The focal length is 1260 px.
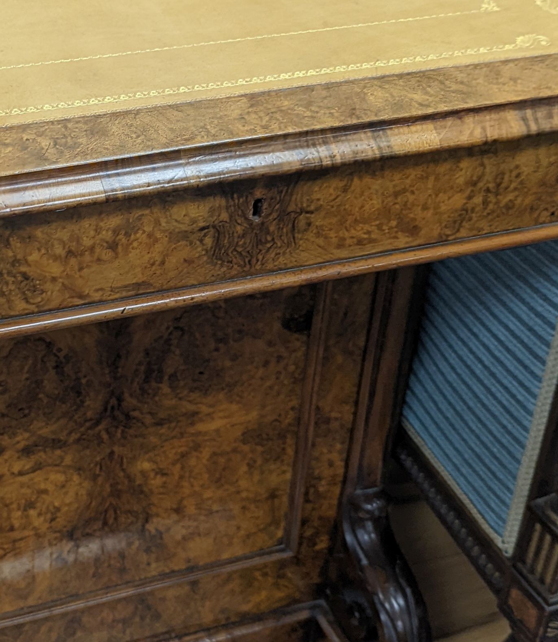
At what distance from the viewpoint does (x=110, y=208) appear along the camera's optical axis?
0.91 meters

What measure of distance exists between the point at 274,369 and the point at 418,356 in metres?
0.20

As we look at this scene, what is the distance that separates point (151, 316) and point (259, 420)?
0.23 meters

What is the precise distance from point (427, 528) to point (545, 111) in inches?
43.9

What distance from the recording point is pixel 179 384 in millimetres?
1460

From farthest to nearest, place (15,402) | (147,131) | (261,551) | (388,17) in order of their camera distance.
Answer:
(261,551)
(15,402)
(388,17)
(147,131)

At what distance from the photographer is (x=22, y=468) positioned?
1428 mm

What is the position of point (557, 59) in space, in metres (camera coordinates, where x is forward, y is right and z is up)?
(1.06, 0.23, 0.21)

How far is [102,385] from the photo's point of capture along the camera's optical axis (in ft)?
4.64

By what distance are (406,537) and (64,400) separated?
775 millimetres

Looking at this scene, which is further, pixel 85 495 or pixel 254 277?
pixel 85 495

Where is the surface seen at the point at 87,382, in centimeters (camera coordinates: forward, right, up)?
(140, -21, -7)

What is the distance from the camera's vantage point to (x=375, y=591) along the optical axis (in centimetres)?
165

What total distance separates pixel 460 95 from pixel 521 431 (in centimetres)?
50

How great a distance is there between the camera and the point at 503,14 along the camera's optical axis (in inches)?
43.6

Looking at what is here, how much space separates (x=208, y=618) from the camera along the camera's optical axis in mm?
1715

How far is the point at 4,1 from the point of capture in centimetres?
104

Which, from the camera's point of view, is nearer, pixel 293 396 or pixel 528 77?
pixel 528 77

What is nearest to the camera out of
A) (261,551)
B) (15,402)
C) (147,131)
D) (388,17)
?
(147,131)

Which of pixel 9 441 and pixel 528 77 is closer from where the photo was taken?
pixel 528 77

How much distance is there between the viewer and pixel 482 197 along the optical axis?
3.44 ft

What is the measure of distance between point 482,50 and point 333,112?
170 mm

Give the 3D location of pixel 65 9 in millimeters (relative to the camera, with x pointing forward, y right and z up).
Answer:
(1042, -178, 260)
